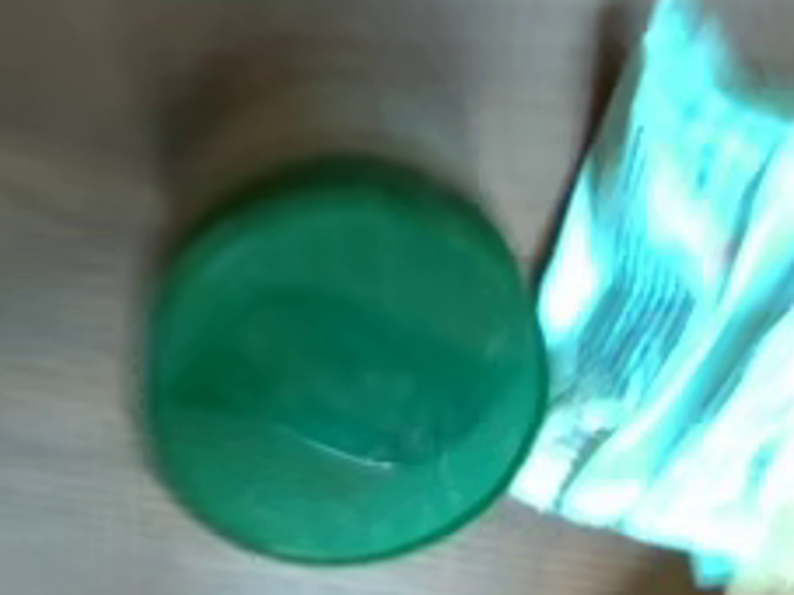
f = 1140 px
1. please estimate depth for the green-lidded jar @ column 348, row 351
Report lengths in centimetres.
17.9cm
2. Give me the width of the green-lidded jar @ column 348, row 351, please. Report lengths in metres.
0.062m
